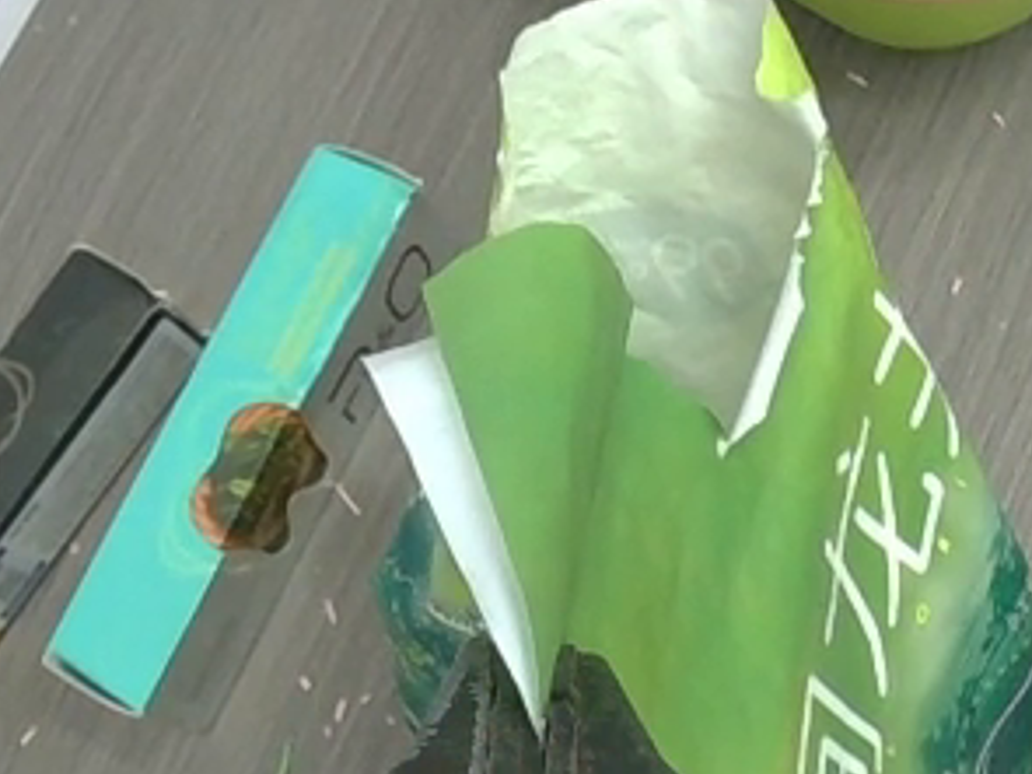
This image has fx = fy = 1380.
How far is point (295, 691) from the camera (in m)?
0.450
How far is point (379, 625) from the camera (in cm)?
45.0
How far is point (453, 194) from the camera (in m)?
0.484
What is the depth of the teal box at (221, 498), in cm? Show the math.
Physical size ≈ 18.8 cm
Edges: (117, 709), (387, 167)
Size in the image = √((387 − 117)² + (709 − 167)²) = 606 px
Depth = focal length × physical size ÷ size in the image = 1380 × 18.8 ÷ 606 = 42.8 cm
